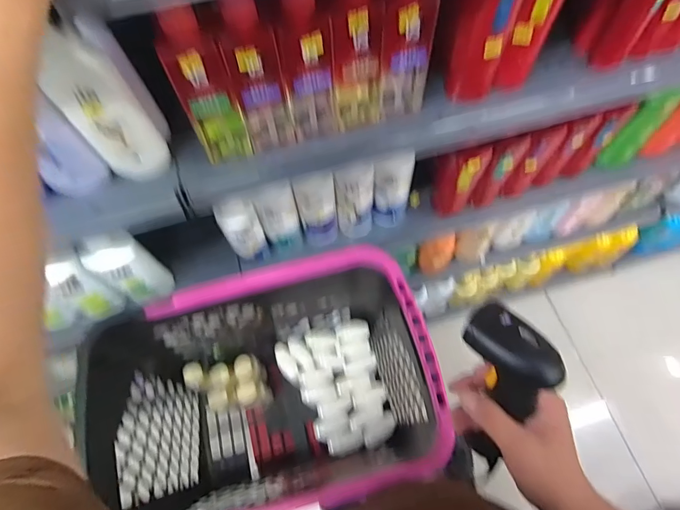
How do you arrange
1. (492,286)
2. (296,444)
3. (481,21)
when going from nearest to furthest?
(481,21)
(296,444)
(492,286)

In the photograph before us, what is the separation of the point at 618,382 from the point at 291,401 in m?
1.681

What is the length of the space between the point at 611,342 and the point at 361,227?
1.583 metres

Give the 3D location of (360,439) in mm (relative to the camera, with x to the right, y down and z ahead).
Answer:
(43, 397, 910)

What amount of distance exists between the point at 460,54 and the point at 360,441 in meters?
0.763

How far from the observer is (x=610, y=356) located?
190.1 cm

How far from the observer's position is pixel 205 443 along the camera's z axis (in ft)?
3.393

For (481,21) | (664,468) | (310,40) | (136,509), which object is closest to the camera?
(310,40)

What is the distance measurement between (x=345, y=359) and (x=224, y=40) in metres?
0.721

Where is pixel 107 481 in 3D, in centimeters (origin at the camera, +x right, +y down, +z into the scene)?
(-36.6, 35.6, 66.4)

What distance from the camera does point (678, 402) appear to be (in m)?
1.791

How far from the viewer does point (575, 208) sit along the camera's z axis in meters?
1.127

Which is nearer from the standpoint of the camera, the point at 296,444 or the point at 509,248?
the point at 296,444

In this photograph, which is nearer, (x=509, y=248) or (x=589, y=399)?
(x=509, y=248)

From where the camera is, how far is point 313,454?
104.3cm

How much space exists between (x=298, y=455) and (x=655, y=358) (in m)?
1.623

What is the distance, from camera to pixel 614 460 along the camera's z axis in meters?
1.438

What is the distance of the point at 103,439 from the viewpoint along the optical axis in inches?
26.90

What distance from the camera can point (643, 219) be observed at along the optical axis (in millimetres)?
1305

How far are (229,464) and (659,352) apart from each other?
5.755 ft

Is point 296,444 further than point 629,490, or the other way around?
point 629,490

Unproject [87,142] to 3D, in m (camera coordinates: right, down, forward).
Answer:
(-0.300, -0.134, 0.502)

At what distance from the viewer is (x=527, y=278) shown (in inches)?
56.23
